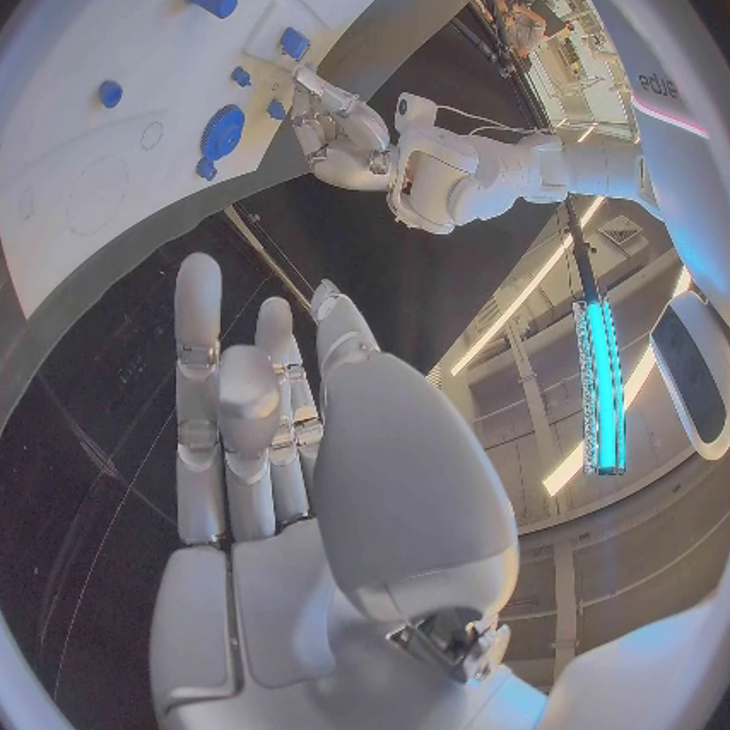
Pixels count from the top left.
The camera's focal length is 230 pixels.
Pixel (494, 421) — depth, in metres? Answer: Approx. 2.702 metres.
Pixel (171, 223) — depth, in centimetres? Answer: Approx. 22.7 centimetres.
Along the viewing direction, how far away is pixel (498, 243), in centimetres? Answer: Approx. 120.9 centimetres.
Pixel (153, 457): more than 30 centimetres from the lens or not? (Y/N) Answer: Y.
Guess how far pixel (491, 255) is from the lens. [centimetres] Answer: Approx. 124.7 centimetres.
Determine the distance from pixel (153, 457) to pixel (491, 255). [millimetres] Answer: Approx. 1777 millimetres.
